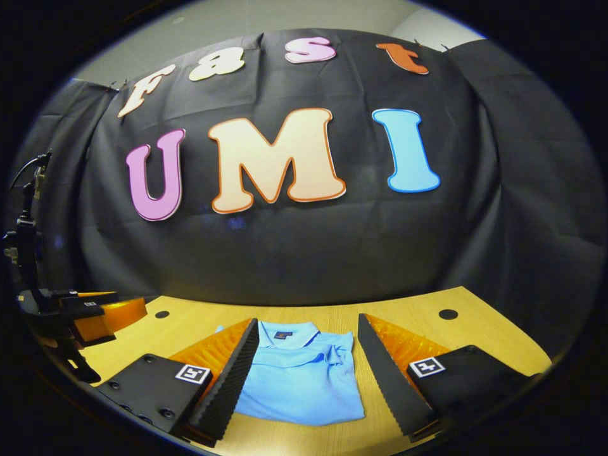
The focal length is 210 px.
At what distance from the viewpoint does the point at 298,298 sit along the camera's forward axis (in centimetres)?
55.3

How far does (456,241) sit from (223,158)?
756mm

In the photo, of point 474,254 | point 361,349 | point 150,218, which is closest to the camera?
point 361,349

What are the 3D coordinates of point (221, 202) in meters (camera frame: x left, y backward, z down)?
(0.218, -0.500, -0.076)

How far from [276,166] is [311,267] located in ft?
1.04

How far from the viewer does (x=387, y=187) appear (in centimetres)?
49.5

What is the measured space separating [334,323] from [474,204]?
0.63 m

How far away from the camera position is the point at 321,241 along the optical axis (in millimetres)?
520

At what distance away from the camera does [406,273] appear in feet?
1.74

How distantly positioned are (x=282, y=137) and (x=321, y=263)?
40.1 centimetres

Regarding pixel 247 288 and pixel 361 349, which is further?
pixel 247 288

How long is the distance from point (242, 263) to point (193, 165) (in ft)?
1.12

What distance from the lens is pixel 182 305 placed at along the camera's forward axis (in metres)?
0.54

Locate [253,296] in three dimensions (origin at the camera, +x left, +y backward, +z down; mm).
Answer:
(153, -559, 232)

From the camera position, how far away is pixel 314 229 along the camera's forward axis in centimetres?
51.5

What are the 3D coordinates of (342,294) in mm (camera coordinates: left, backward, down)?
(-110, -546, 218)

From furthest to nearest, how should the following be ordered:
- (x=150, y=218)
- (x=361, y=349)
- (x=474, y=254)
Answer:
1. (x=474, y=254)
2. (x=150, y=218)
3. (x=361, y=349)

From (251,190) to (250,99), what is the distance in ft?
1.11

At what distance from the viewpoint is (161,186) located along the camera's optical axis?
45.5cm

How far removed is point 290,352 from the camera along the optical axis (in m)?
0.34

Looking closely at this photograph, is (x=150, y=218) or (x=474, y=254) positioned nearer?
(x=150, y=218)

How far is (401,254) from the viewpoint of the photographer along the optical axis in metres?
0.52
